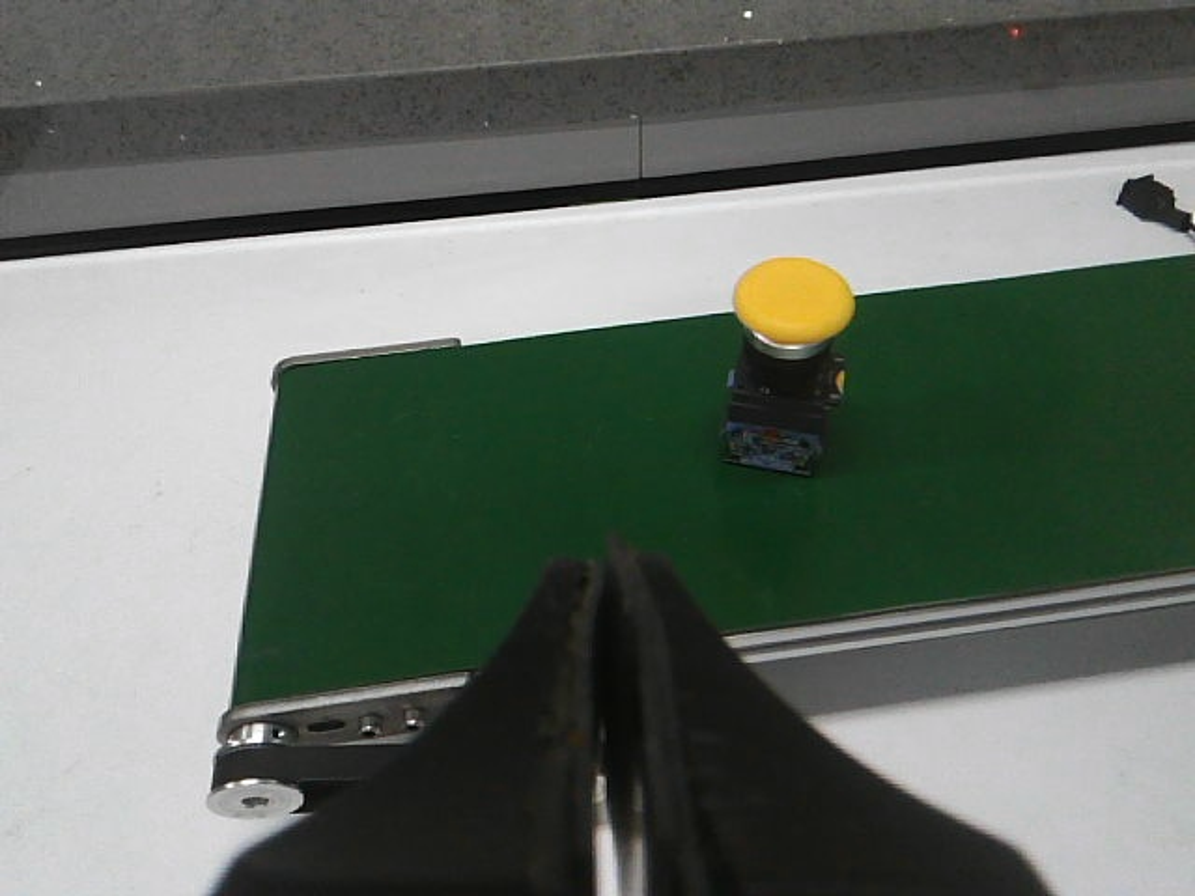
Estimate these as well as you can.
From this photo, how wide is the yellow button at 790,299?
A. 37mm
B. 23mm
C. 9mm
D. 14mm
A

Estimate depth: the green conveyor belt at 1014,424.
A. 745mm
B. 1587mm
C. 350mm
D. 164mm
C

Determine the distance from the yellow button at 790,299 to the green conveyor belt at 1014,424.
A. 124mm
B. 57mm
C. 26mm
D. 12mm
A

